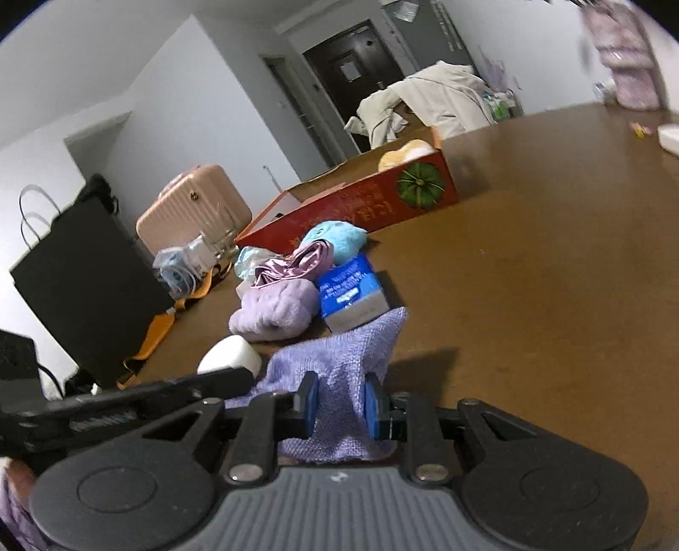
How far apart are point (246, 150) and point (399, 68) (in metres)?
2.710

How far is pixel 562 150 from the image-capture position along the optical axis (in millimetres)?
330

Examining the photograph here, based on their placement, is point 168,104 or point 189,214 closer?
point 189,214

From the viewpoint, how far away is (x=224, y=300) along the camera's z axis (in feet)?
1.655

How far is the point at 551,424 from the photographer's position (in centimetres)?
12.2

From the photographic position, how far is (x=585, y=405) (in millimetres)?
117

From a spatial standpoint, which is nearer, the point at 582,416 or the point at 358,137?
the point at 582,416

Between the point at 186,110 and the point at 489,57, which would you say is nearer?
the point at 489,57

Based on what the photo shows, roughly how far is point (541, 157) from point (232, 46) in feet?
11.267

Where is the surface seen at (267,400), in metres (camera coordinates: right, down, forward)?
(-0.024, 0.030, 0.096)

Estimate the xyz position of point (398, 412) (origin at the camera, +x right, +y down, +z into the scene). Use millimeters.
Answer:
(19, 34, 97)

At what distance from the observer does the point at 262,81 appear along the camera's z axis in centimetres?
265.4

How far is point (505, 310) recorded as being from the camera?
19.5cm

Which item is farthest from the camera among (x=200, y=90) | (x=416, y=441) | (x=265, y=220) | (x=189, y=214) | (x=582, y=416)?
(x=200, y=90)

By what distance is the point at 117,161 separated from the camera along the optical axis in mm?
3001

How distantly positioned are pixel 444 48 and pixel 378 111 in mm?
2038

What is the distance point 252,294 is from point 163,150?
3.622 metres

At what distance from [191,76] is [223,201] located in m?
2.758

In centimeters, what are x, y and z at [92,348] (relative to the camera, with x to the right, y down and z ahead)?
(-47.8, 8.1, 46.6)

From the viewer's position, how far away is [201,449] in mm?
66

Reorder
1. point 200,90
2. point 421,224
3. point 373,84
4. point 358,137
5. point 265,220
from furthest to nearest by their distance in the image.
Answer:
point 358,137, point 373,84, point 200,90, point 265,220, point 421,224

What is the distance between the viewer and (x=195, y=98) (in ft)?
7.920

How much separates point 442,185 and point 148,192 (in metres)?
4.062
